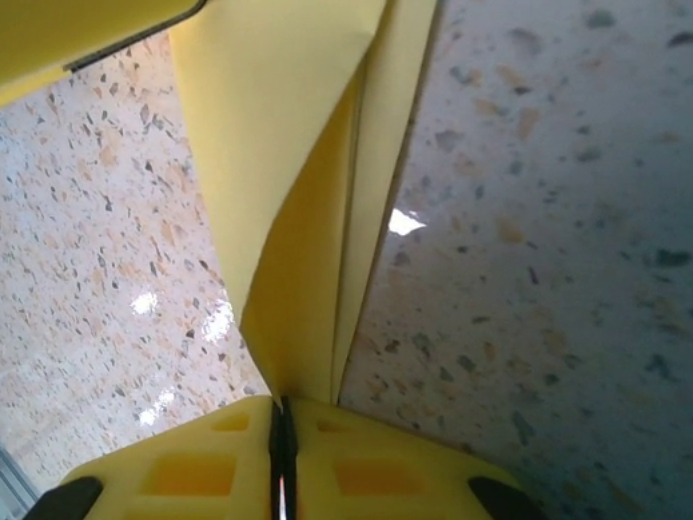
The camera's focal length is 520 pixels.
The vertical component of the paper at pixel column 269, row 59's offset from the gripper axis, in the wrist image, is 62 mm up.
Taken left-right from the claw, the paper at pixel column 269, row 59 is located 2 mm to the left.
